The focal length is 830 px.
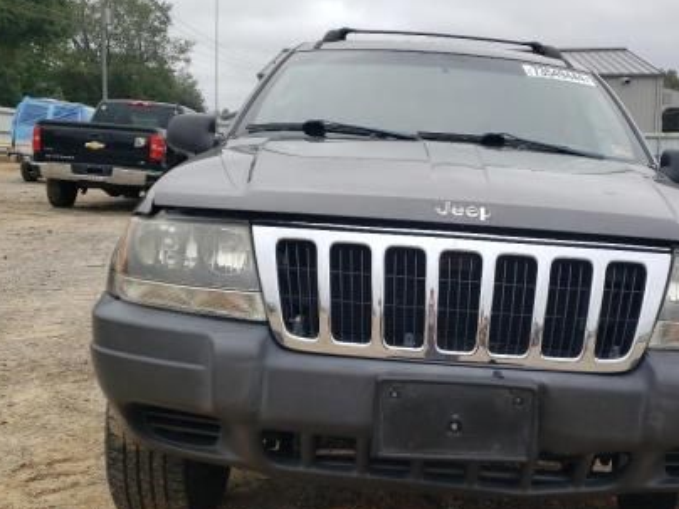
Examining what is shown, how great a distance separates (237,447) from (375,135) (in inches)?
54.0

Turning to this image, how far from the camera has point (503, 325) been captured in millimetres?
2072

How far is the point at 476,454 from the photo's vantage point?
2.01m

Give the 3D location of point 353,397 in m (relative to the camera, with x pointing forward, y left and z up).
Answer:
(2.02, -0.04, -0.35)

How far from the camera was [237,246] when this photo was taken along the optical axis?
2.19m

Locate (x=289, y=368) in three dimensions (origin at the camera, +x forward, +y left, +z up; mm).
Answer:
(2050, 120, -280)

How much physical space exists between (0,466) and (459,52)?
2.56 m

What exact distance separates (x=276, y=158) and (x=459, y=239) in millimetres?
785

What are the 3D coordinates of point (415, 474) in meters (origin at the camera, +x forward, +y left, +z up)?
(2.10, -0.19, -0.56)

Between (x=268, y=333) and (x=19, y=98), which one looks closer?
(x=268, y=333)

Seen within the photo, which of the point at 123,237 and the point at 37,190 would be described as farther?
the point at 37,190

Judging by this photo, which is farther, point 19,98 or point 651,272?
point 19,98

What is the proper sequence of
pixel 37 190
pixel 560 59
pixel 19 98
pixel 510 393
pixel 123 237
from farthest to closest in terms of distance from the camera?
pixel 19 98 → pixel 37 190 → pixel 560 59 → pixel 123 237 → pixel 510 393

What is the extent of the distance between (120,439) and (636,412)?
1.47 meters

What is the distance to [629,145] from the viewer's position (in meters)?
3.31

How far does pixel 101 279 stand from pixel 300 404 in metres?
5.47

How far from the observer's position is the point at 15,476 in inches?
127

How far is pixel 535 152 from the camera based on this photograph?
3.02 metres

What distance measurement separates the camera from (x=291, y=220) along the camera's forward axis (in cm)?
214

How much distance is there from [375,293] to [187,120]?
1.86 m

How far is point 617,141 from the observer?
3310 mm

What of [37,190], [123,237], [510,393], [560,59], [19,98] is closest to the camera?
[510,393]

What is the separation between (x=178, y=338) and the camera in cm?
213
